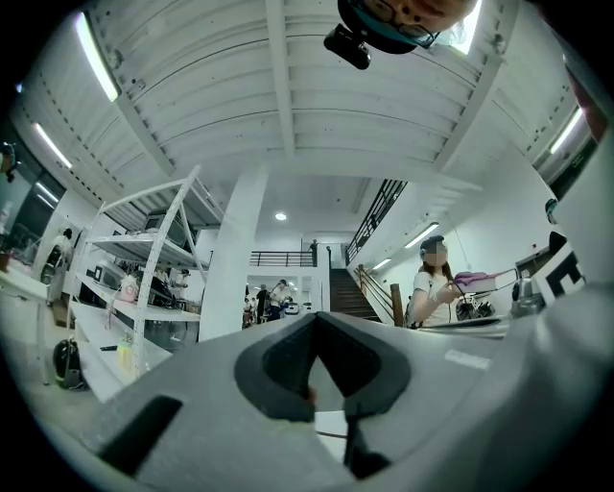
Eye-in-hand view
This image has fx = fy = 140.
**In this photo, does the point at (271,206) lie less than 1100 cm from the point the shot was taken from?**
Yes.

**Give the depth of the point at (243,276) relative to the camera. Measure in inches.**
43.7 in.

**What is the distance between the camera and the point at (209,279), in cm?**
92.5 cm.

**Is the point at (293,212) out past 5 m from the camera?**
Yes.

